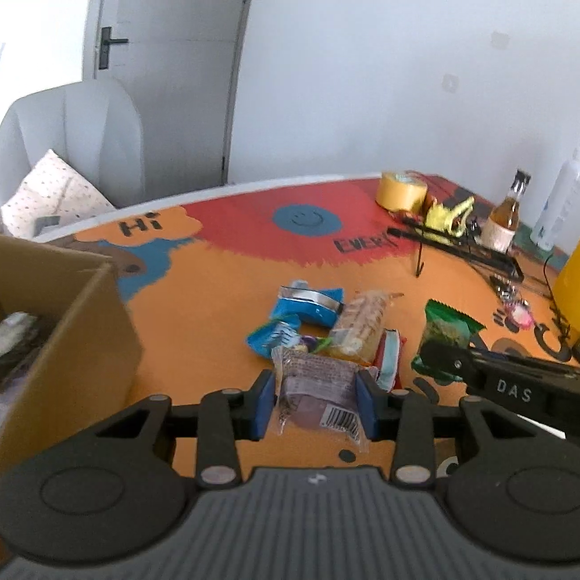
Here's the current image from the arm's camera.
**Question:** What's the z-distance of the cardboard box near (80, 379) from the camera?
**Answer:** About 13.1 cm.

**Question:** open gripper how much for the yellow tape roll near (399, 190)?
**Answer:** About 7.8 cm.

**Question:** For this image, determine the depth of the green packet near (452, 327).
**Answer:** About 23.1 cm.

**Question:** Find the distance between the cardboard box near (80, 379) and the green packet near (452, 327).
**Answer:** About 24.1 cm.

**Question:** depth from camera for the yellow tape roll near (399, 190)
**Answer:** About 50.3 cm.

